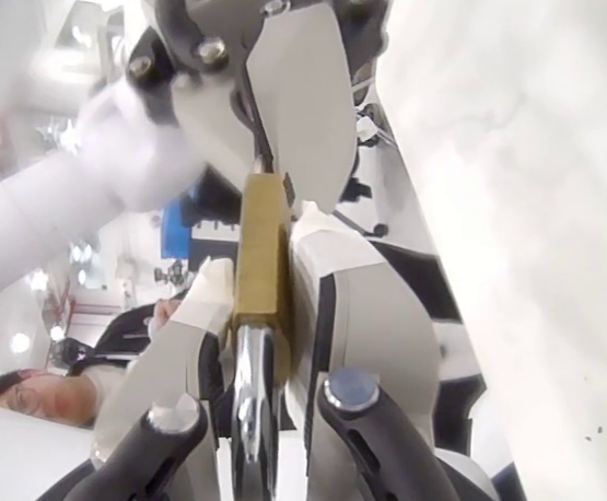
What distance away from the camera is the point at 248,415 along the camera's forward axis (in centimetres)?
9.1

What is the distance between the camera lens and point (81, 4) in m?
4.895

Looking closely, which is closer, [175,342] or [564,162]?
[175,342]

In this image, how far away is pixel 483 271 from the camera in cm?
33.5

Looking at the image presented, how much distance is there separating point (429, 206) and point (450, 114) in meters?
0.070

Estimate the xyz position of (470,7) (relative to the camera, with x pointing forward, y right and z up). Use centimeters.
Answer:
(37.0, 11.3, 16.6)

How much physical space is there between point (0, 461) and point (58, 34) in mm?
5369

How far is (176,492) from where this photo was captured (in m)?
0.076

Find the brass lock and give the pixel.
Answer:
[260,253]

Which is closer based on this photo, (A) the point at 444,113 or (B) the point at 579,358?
(B) the point at 579,358

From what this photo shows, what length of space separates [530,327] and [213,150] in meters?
0.209

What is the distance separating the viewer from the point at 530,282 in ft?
0.938

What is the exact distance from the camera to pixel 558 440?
0.834ft

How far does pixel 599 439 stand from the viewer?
0.747ft

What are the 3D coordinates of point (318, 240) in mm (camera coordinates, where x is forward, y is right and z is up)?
(109, 3, 2)

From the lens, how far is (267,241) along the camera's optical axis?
0.114m

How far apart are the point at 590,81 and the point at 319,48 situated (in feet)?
0.536

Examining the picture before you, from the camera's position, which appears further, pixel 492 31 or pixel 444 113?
pixel 444 113
